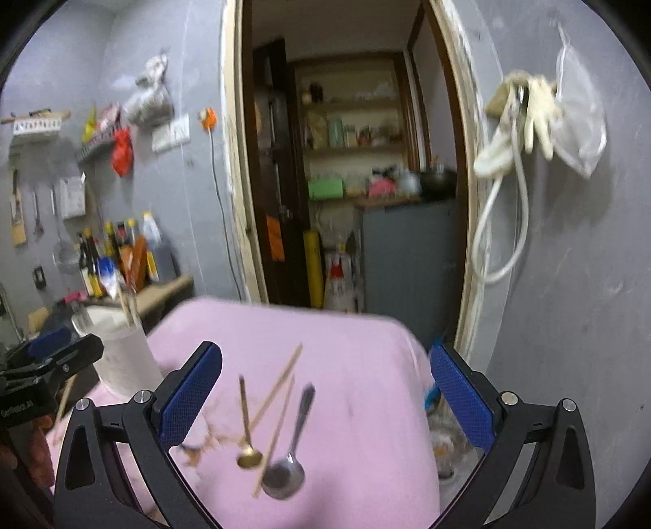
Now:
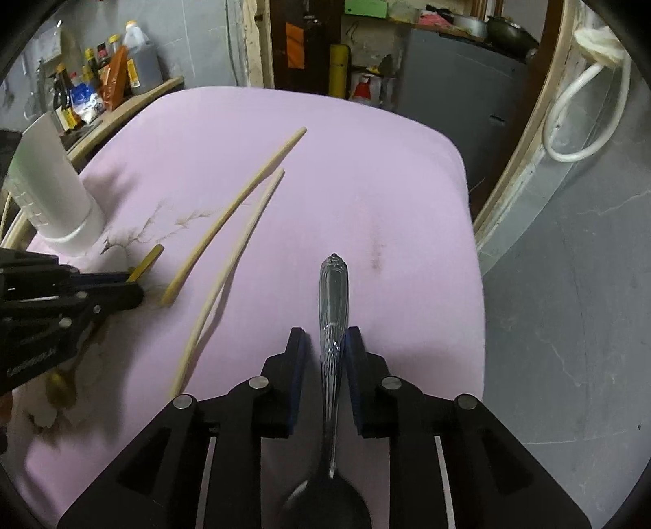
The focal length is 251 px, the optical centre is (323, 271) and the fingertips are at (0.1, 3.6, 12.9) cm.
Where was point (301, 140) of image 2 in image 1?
[301, 354]
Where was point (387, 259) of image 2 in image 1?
[357, 412]
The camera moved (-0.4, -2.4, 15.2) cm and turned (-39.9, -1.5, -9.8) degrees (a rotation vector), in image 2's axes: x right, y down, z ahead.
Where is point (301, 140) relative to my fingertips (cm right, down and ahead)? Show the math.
Match in image 1: (301, 354)
Lens distortion: too large to triangulate
Depth by eye ≈ 20.5 cm
Right of the camera ≈ -2.0 cm
Down from the camera ≈ -11.9 cm
From the fingertips = (right, down, depth) − fingertips = (-2.0, -11.9, 20.5) − (0.1, 3.6, 12.9) = (-2.1, -15.5, 7.6) cm
If I closed now, would that point be between the fingertips? no
